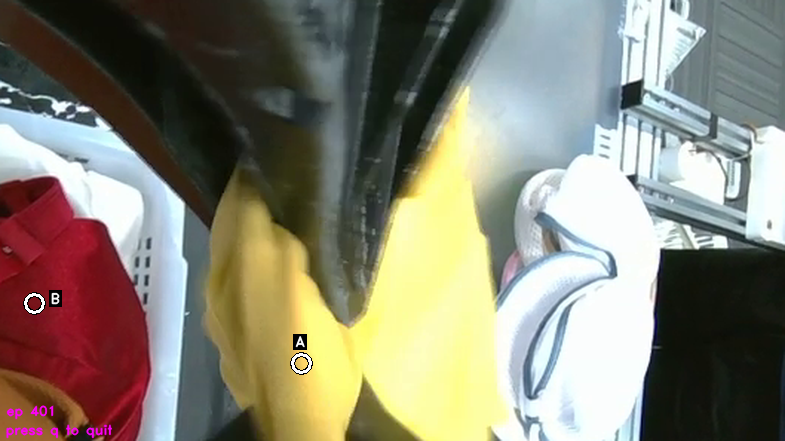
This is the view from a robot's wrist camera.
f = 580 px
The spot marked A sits 6.4 cm from the gripper's fingertips.
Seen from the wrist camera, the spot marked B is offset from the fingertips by 12.6 cm to the left.
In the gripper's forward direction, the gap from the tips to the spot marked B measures 7.3 cm.
